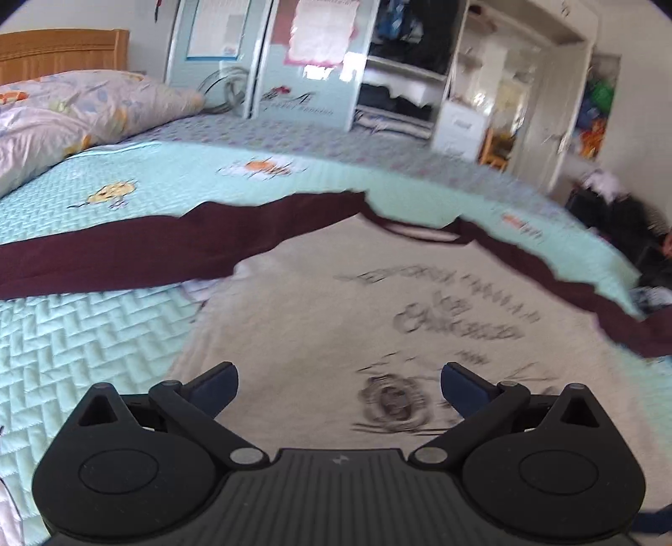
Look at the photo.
[request] What is the distance between the camera and the bed at pixel column 125, row 318? A rough figure will do.
[reply] 0.2 m.
[request] From the camera, how far is point column 80, row 195? A rough figure will do.
[reply] 0.4 m.
[request] Give the depth of the open wardrobe at pixel column 399, row 84 relative to the camera. A rough figure will do.
[reply] 2.0 m.
[request] Please tell me the depth of point column 453, row 292 as seen from the camera. A rough figure will do.
[reply] 0.3 m.
[request] Find the depth of point column 244, row 72. A rough figure will do.
[reply] 1.8 m.
[request] Identify whichever of point column 258, row 279 and point column 440, row 127 lies farther from the camera.
[reply] Point column 440, row 127.
[request] the depth at point column 287, row 100? A rough figure will do.
[reply] 2.0 m.
